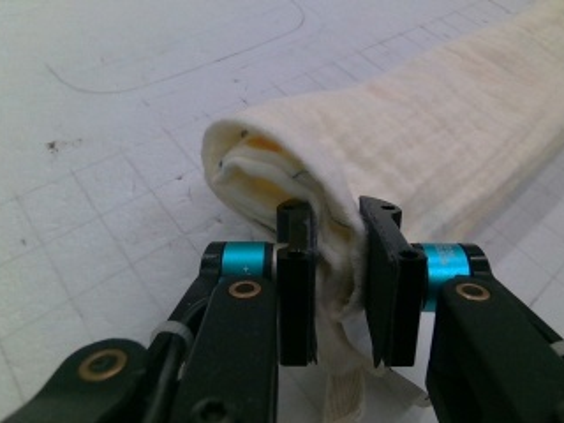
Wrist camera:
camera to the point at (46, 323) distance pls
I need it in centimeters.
roughly 12 cm
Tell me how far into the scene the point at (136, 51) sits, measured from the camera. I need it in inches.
roughly 8 in
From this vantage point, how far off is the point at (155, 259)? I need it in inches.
roughly 5 in
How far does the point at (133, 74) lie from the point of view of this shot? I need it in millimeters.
roughly 188 mm
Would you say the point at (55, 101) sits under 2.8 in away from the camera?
no
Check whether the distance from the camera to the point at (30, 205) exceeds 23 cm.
no
